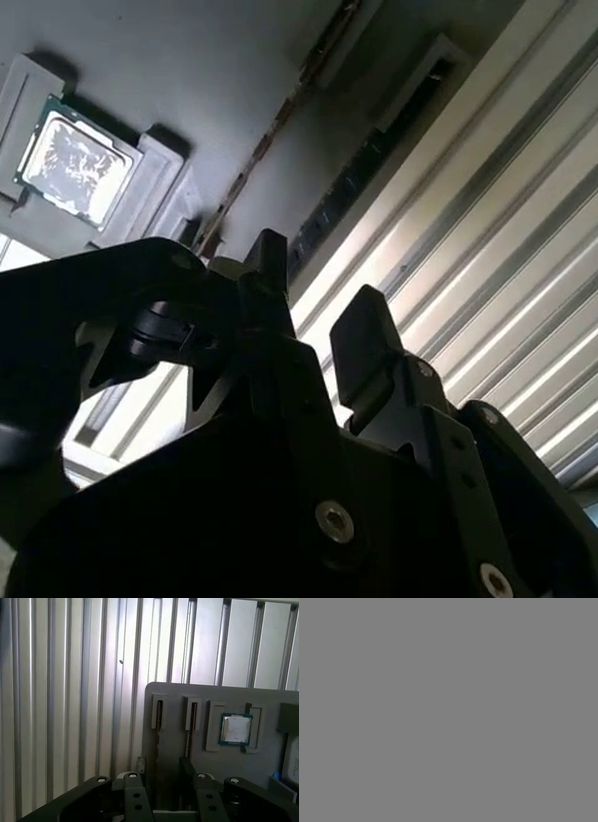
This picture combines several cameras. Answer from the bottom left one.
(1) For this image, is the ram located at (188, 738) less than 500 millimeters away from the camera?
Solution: Yep.
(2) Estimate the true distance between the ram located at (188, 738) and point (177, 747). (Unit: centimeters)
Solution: 2 centimeters
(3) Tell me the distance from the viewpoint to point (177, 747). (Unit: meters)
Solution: Roughly 0.22 meters.
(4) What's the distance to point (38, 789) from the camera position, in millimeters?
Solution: About 234 millimeters from the camera.
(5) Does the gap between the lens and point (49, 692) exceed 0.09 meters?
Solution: Yep.
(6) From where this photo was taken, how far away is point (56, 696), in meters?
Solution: It's roughly 0.22 meters from the lens.
